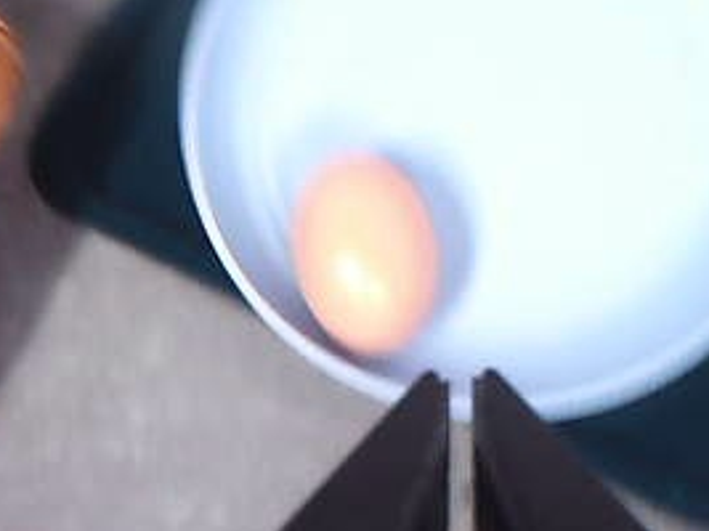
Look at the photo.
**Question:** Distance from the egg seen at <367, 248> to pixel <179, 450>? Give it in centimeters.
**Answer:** roughly 9.1 centimeters

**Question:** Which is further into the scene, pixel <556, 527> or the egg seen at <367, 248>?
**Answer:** Looks like the egg seen at <367, 248>.

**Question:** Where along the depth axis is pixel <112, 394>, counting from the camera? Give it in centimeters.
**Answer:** The camera is 39.1 centimeters from pixel <112, 394>.

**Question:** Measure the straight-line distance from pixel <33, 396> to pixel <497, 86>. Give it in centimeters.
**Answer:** About 17.7 centimeters, straight-line.

